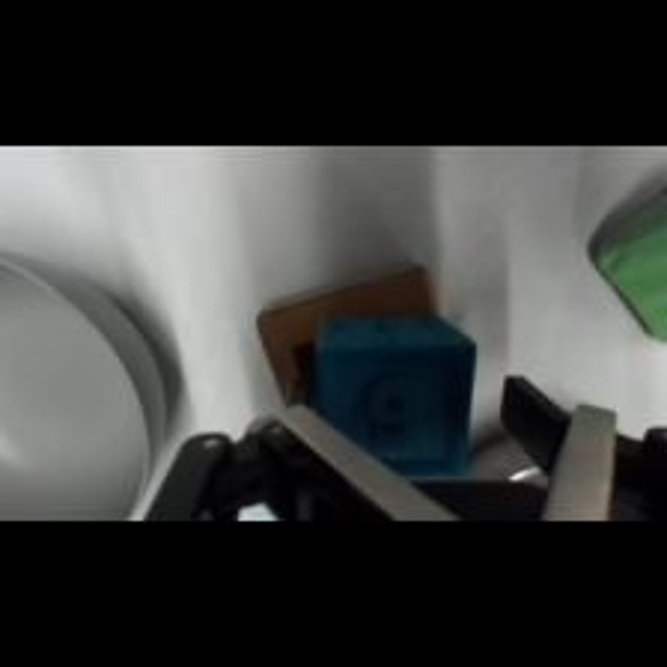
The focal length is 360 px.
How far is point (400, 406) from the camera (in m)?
0.136
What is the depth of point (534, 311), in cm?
21.0
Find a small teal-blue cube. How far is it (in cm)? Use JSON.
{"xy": [394, 391], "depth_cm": 13.3}
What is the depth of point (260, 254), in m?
0.205
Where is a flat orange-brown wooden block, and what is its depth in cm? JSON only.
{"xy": [355, 299], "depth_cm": 17.1}
